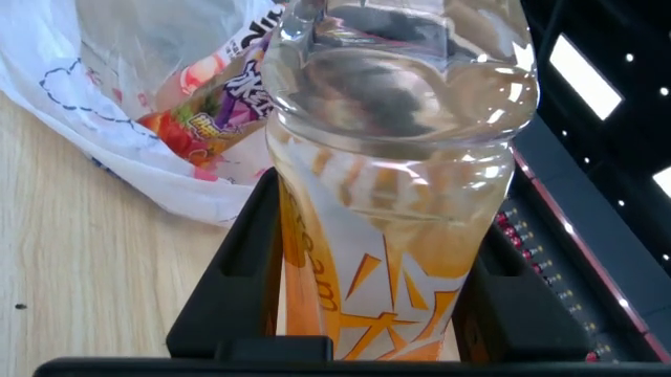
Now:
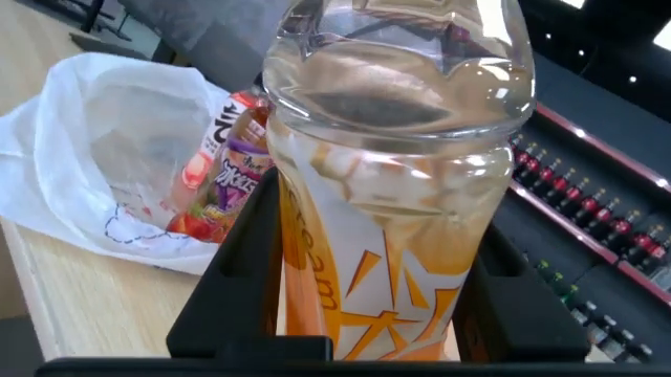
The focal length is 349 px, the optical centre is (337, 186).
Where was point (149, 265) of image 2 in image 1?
[86, 155]
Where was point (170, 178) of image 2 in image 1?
[164, 76]
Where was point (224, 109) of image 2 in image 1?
[269, 15]
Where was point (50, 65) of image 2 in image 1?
out of view
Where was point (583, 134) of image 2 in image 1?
[572, 231]
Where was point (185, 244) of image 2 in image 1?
[150, 145]
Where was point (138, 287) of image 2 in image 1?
[57, 176]
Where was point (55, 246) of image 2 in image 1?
out of view
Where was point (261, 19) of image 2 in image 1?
out of view
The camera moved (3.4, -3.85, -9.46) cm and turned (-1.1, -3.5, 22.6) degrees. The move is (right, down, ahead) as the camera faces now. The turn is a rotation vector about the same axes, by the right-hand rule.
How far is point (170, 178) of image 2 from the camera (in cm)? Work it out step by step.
Same point in image 1: (164, 76)
Lens distortion: small
Corrected for the turn = (164, 76) rotated by (1.1, 3.5, -22.6) degrees = (160, 141)
Shift in y = 141 - 178 = -37 px
Pixels from centre = 141 - 186 = -45 px
Depth = (focal length * move down - pixels from centre * move ahead) / shift = (349 * (-3.85) - (-45) * (-9.46)) / (-37) = (-1343.65 - 425.7) / (-37) = -1769.35 / (-37) = 47.8 cm
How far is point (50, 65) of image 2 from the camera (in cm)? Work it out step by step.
Same point in image 1: out of view, so can't triangulate
Depth: about 55.3 cm
